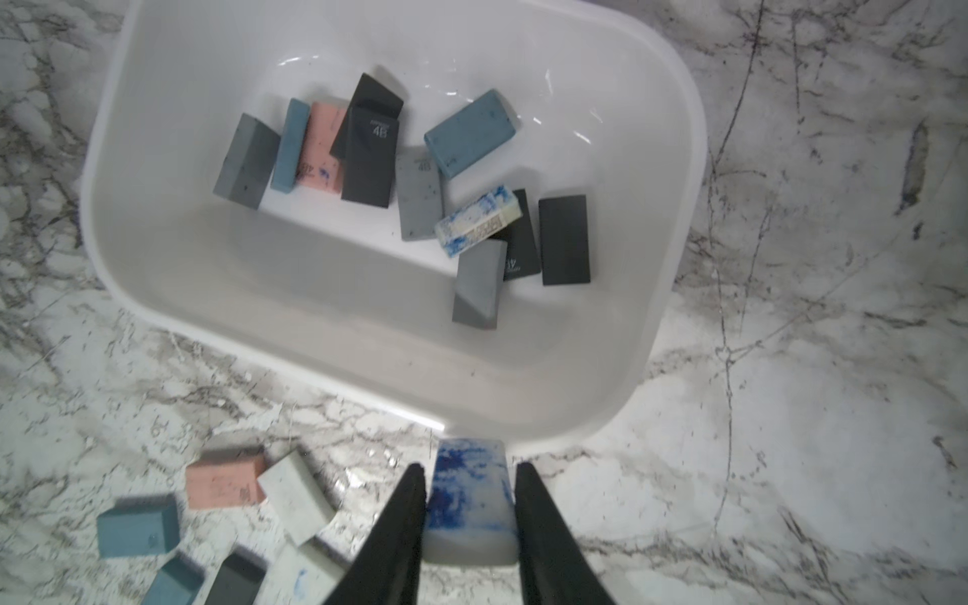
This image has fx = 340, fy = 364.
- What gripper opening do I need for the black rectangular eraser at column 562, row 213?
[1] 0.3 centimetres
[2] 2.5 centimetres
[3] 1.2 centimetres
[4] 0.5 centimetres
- 2
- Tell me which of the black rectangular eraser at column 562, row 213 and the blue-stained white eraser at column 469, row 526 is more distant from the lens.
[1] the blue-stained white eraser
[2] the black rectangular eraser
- 2
